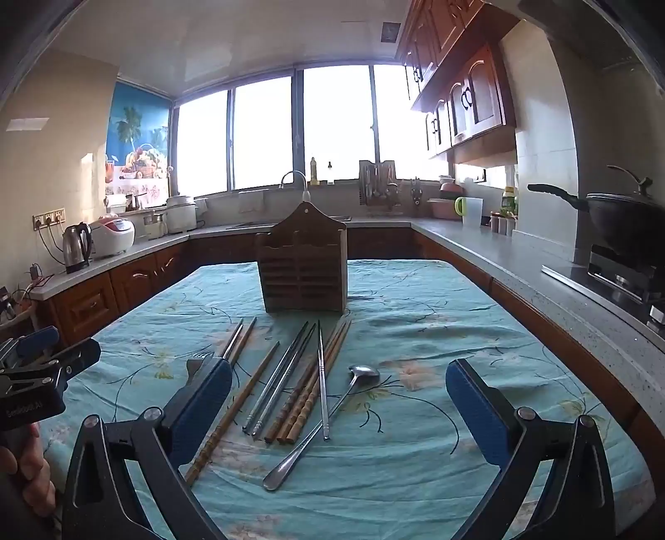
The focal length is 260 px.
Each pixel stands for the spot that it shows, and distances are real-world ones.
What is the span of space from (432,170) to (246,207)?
1.572m

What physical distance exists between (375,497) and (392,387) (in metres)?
0.127

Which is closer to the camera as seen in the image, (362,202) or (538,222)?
(538,222)

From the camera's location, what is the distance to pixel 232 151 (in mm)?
1969

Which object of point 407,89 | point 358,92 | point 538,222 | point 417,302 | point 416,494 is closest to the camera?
point 416,494

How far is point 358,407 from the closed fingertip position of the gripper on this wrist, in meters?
0.124

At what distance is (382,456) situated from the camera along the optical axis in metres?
0.165

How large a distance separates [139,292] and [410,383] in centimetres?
136.4

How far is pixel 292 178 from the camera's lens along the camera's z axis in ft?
6.052

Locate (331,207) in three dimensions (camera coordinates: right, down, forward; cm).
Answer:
(-4.6, -58.7, 188.9)

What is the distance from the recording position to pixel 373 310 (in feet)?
1.401

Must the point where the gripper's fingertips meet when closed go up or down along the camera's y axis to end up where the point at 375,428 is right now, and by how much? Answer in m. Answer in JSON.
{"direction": "down", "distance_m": 0.088}

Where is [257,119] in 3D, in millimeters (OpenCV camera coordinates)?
(-721, -1492, 1873)

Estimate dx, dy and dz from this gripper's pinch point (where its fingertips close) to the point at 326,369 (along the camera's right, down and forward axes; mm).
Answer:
(-14, 59, 147)

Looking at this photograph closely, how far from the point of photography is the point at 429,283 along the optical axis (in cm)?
54.2

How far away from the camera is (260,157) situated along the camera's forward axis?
1.988 metres

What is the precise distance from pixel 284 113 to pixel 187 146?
104.5 cm

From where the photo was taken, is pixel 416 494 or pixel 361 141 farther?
pixel 361 141

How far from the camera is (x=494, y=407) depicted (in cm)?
6.5

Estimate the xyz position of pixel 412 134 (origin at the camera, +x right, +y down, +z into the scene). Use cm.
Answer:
(63.3, -127.4, 183.0)

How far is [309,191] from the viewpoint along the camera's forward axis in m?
1.873

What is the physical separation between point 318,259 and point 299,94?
2.155 meters

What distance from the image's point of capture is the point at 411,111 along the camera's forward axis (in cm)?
164.9

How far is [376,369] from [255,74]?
2.610m

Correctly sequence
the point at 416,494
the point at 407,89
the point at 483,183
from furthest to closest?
1. the point at 407,89
2. the point at 483,183
3. the point at 416,494

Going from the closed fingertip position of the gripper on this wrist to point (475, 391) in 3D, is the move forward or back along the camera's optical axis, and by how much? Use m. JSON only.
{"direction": "back", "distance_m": 0.052}
